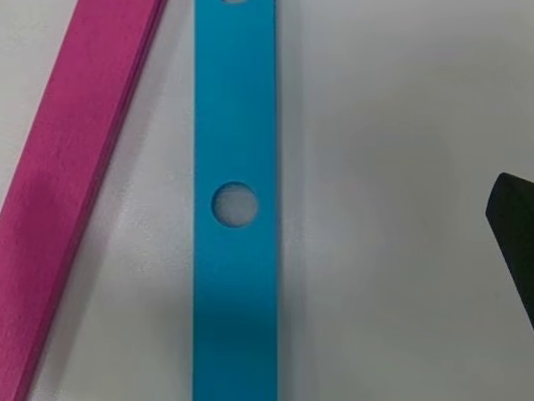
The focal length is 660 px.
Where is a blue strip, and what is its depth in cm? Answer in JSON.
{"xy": [236, 209], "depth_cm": 14.8}
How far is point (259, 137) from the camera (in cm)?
14.3
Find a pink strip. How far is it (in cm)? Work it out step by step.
Location: (52, 198)
Edge pixels: (9, 187), (91, 216)
Span in pixels = sqrt((91 - 9)^2 + (216 - 187)^2) = 87 px
Real span: about 2.0 cm
Depth = focal length * real span / span in pixels = 660 * 2.0 / 87 = 15.2 cm
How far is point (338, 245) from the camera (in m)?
0.145
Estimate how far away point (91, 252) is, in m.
0.151
